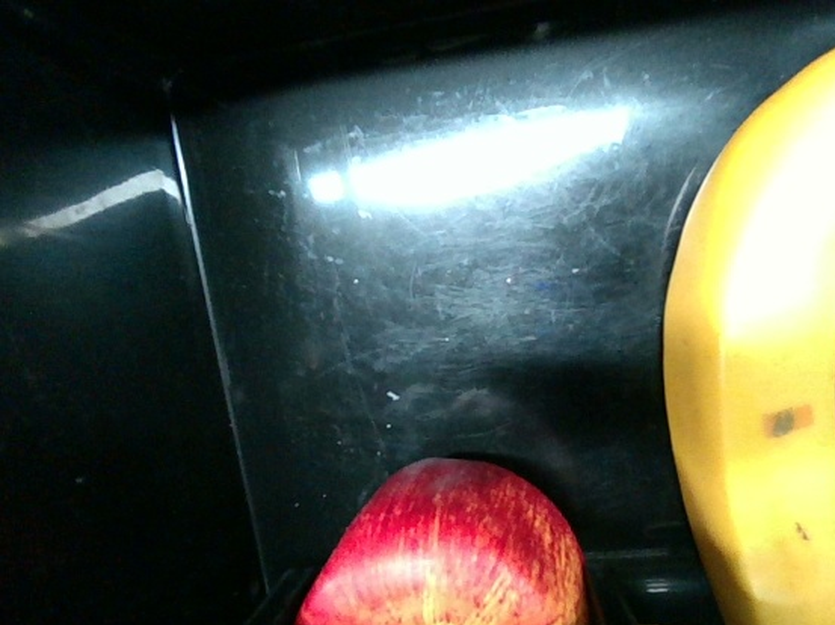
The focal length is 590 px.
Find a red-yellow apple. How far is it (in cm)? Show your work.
Position in the image: (444, 610)
Opposite edges: (310, 591), (583, 591)
Span in the image = 583 - 310 = 273 px
True span ≈ 6.0 cm
Distance = focal length × true span / span in the image = 590 × 6.0 / 273 = 13.0 cm
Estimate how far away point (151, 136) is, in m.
0.163
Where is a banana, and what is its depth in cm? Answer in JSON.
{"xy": [796, 197], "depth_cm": 12.2}
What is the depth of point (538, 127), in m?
0.159
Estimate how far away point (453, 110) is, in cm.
16.1
